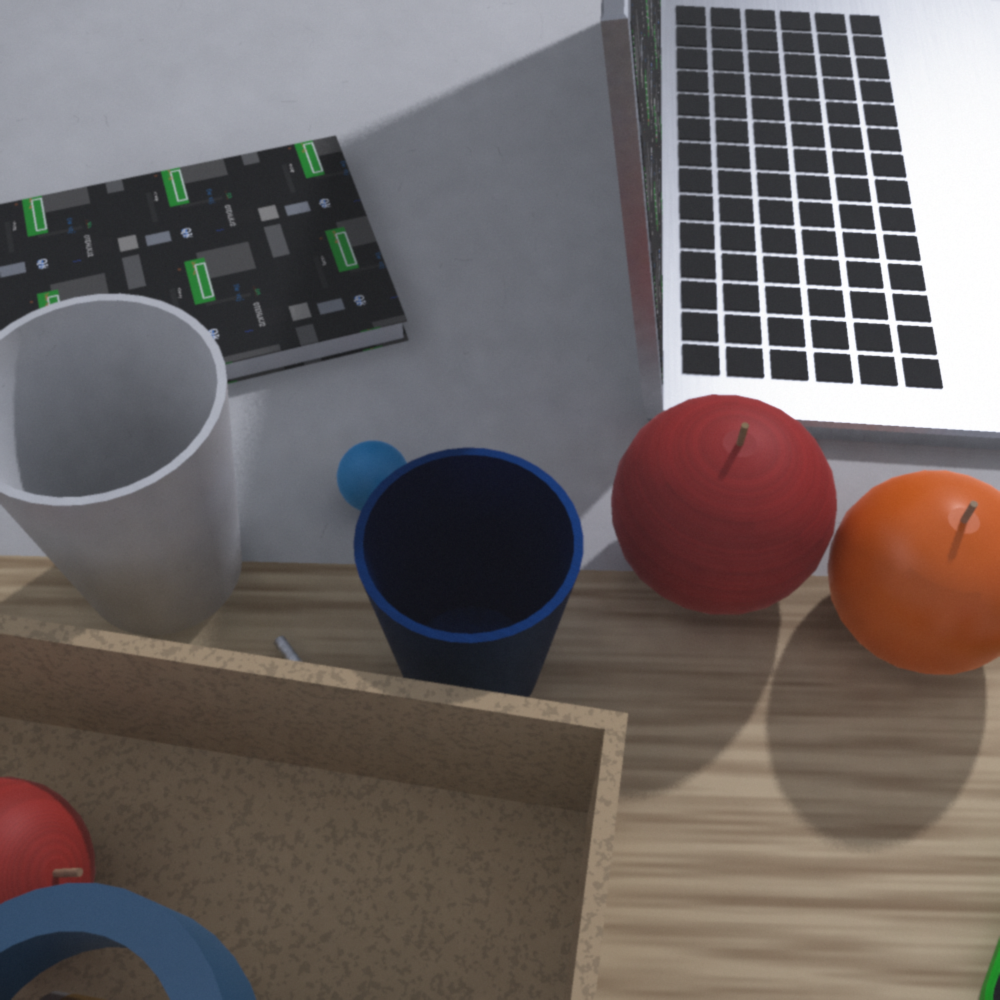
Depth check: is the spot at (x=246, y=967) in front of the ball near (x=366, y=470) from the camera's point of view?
Yes
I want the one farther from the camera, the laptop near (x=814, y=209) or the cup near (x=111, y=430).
laptop
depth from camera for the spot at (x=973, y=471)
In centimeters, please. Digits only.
50.7
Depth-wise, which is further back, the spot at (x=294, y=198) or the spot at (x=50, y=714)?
spot at (x=294, y=198)
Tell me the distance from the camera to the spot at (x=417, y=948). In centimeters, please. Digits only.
39.2
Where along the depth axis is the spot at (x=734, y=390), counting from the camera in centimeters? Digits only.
51.4
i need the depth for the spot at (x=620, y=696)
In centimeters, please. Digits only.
44.6
